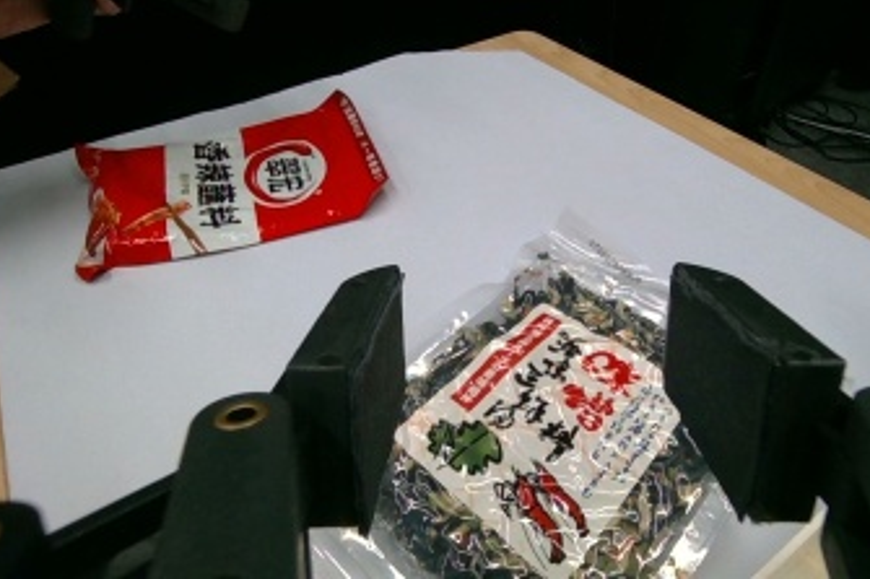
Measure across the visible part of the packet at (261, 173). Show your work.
True size ≈ 20.3 cm
Endpoints: (92, 212), (373, 148)
Size in pixels = √((373 − 92)² + (212 − 148)²) = 288 px
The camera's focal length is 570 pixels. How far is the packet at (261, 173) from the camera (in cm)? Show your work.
Distance from the camera = focal length × true size / size in pixels = 570 × 20.3 / 288 = 40.2 cm
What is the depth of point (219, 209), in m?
0.42
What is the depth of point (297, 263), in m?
0.38
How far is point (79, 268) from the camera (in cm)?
36.4
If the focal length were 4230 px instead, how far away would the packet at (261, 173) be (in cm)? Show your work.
Distance from the camera = focal length × true size / size in pixels = 4230 × 20.3 / 288 = 298.2 cm
